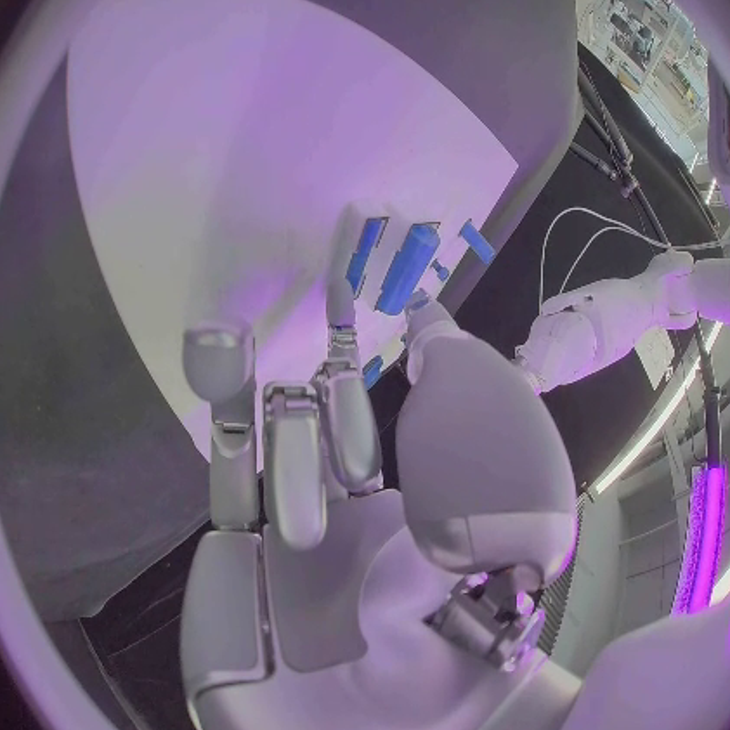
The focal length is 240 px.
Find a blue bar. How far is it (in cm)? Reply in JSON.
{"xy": [422, 243], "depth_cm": 14.1}
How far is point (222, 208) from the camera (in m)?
0.066
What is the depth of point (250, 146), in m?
0.059
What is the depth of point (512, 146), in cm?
19.9
